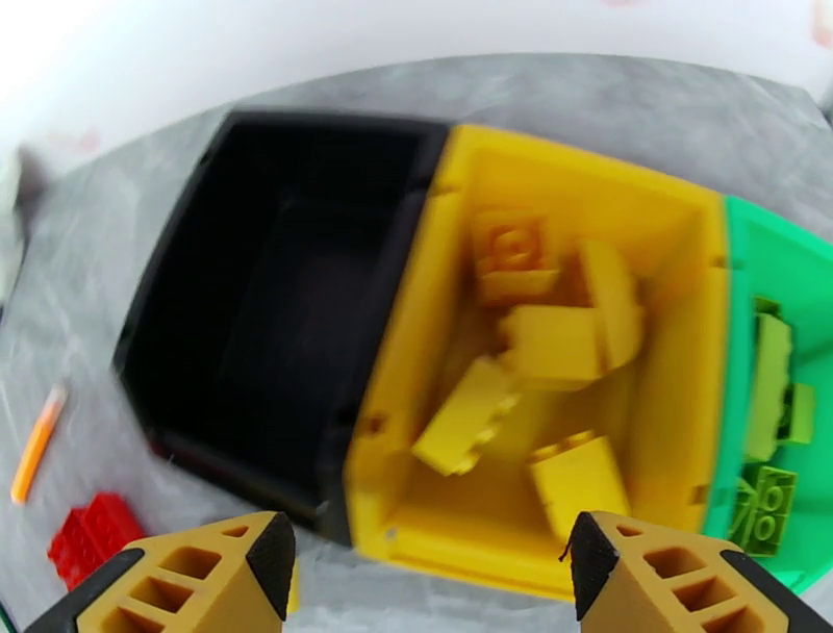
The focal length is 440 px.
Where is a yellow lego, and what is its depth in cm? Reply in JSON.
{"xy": [467, 421], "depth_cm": 17.5}
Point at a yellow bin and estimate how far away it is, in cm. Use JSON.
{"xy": [475, 526], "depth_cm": 17.5}
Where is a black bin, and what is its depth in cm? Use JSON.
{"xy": [253, 332], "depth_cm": 23.2}
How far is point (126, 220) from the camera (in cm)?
27.7
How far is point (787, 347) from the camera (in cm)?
14.4
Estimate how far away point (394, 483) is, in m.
0.156
